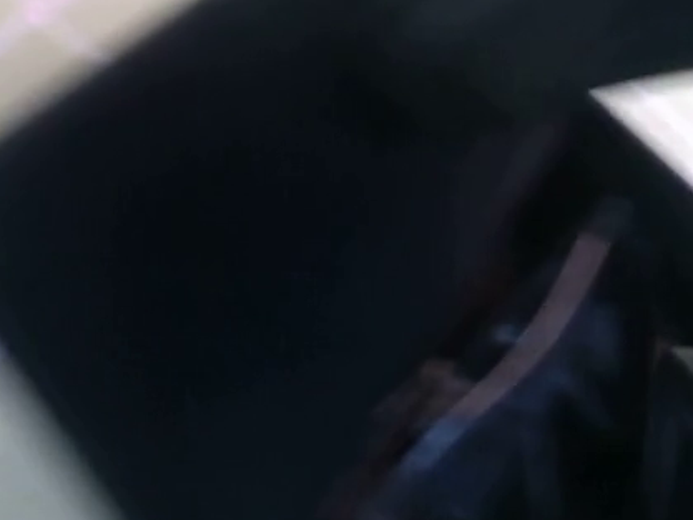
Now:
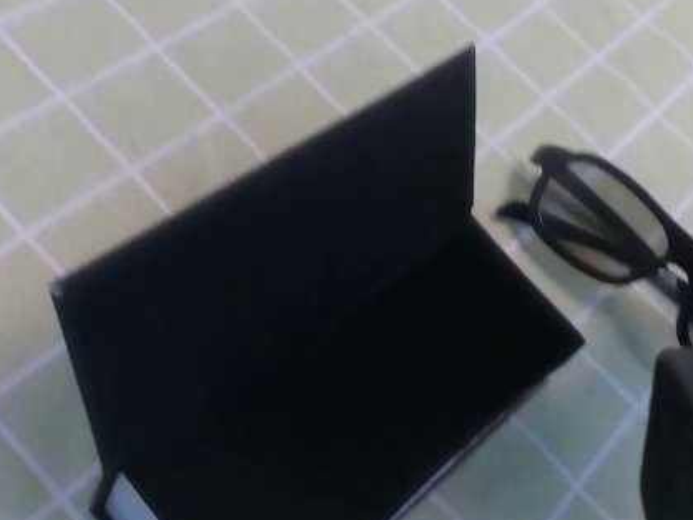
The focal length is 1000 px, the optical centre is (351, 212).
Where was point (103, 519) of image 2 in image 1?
out of view
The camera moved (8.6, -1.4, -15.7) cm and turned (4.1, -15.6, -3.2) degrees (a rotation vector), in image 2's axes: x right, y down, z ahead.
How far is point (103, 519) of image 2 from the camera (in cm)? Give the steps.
Match in image 1: out of view, so can't triangulate
Depth by eye ≈ 30.9 cm
